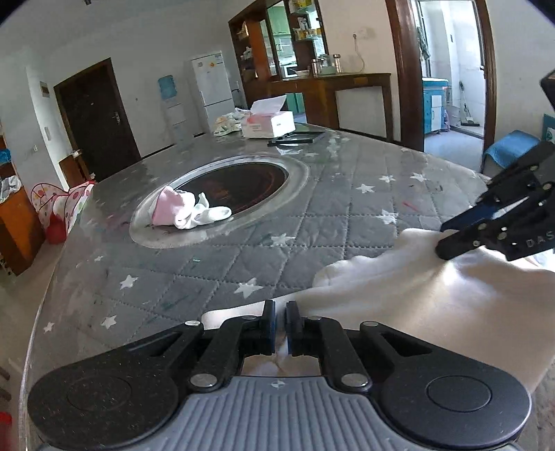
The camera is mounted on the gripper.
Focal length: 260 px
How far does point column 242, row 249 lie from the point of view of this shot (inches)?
roughly 10.6 inches
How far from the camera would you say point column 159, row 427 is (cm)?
roughly 4.0 centimetres
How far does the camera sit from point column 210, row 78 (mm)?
roughly 3212 millimetres
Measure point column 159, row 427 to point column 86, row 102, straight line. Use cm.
roughly 472.8 centimetres
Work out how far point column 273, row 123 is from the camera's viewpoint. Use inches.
roughly 23.0 inches
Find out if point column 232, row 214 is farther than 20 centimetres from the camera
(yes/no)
yes
